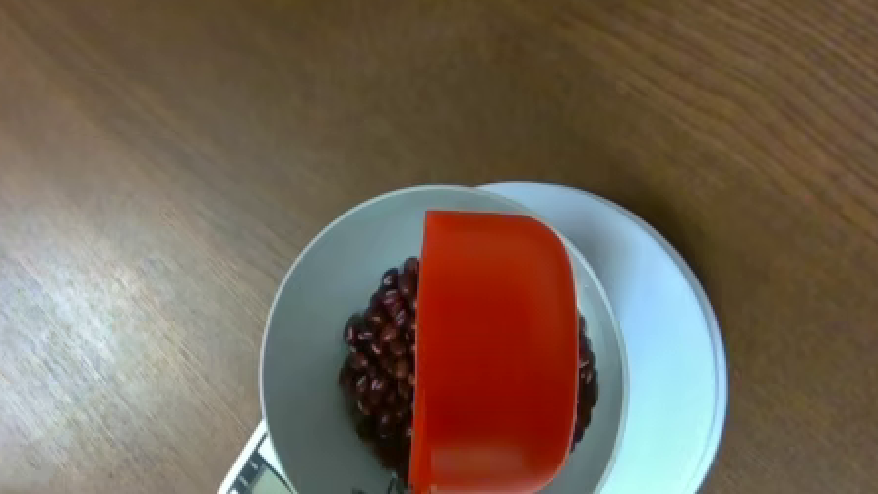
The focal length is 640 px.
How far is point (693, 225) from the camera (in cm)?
25.1
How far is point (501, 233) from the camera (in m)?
0.12
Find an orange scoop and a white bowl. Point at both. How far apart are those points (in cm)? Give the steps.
Orange scoop: pixel (495, 365), depth ~ 11.0 cm
White bowl: pixel (373, 237), depth ~ 22.1 cm
Offset in the image plane ~ 4.3 cm
Depth offset = 22.1 - 11.0 = 11.1 cm
Distance = sqrt(offset in the image plane**2 + depth offset**2) = sqrt(4.3**2 + 11.1**2) = 11.9 cm
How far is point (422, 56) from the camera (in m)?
0.30
